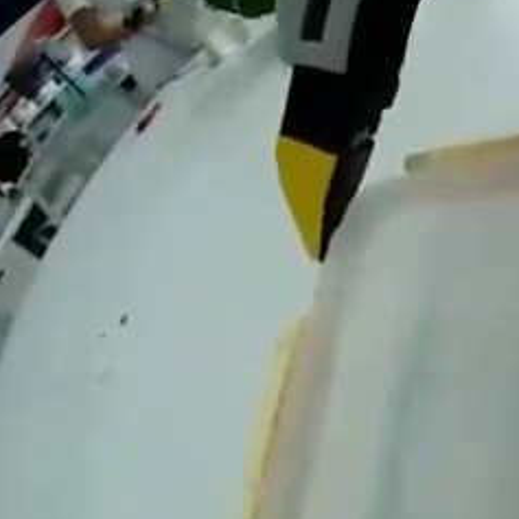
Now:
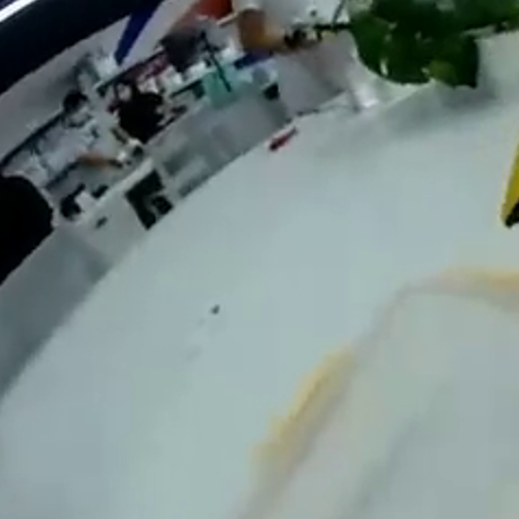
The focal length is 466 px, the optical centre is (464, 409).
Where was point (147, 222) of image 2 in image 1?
[39, 253]
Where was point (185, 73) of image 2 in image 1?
[37, 98]
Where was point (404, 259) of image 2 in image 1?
hidden
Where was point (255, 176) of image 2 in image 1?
[130, 163]
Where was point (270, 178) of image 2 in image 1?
[145, 159]
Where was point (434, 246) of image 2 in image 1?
hidden
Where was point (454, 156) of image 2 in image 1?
hidden
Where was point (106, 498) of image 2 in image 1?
out of view
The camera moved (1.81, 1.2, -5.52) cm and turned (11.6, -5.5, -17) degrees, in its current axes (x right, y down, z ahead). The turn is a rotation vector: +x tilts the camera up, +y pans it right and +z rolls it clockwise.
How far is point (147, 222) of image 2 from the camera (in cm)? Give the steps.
Match in image 1: (39, 253)
Lens distortion: too large to triangulate
Depth: about 204.6 cm
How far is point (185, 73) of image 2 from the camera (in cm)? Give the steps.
Match in image 1: (37, 98)
Lens distortion: too large to triangulate
Depth: about 274.5 cm
